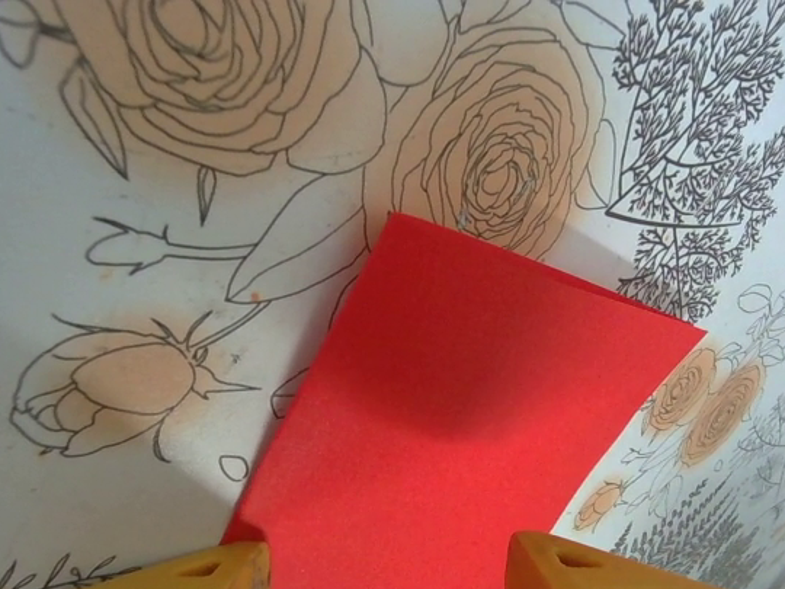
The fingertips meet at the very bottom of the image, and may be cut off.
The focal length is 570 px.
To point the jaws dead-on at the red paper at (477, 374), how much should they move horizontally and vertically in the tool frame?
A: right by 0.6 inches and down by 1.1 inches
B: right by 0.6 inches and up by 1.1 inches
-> B
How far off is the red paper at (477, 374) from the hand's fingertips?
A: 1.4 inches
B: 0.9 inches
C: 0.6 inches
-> A
